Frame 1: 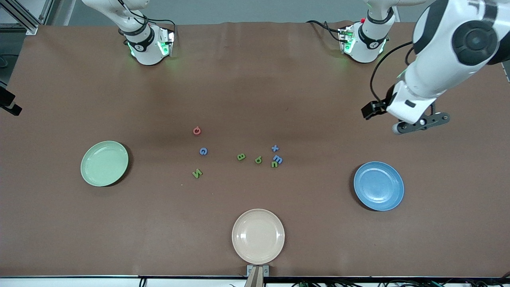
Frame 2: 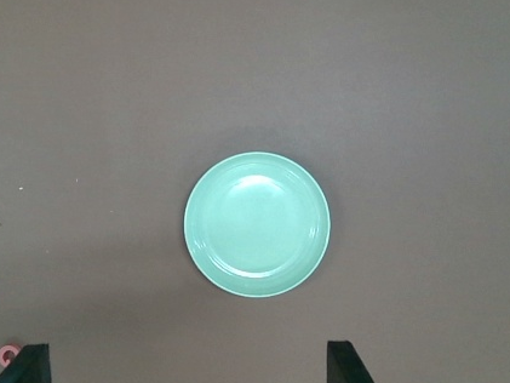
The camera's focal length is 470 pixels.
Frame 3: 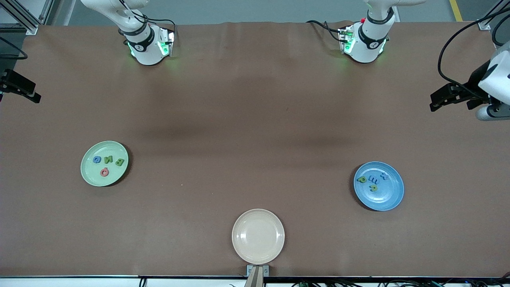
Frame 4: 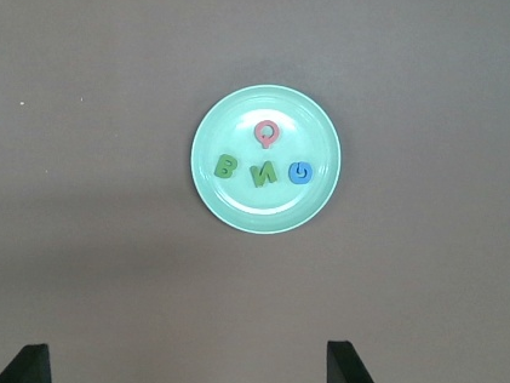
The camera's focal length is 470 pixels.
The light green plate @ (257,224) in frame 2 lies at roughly 25.9 inches from the camera.
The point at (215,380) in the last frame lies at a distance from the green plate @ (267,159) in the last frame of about 13.1 inches.
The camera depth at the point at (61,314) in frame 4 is 25.9 inches.
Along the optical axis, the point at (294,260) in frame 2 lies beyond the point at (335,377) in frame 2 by 20.2 inches.
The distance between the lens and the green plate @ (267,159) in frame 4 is 25.2 inches.
